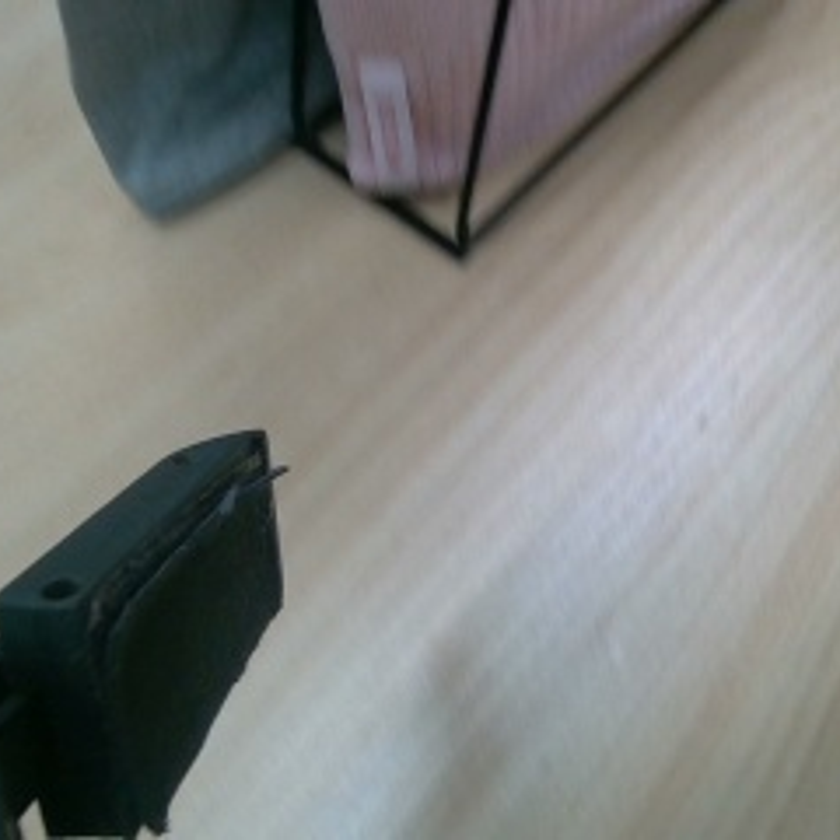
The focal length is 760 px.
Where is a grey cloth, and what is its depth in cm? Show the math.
Location: (180, 61)
Opposite edges: (82, 108), (288, 108)
Size in pixels = 288 - 82 = 206 px
True size ≈ 5.1 cm
Depth = focal length * true size / size in pixels = 760 * 5.1 / 206 = 18.8 cm
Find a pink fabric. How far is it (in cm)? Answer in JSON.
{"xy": [411, 43], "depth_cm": 16.2}
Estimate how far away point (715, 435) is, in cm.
17.1
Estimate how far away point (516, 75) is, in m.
0.180
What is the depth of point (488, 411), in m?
0.178
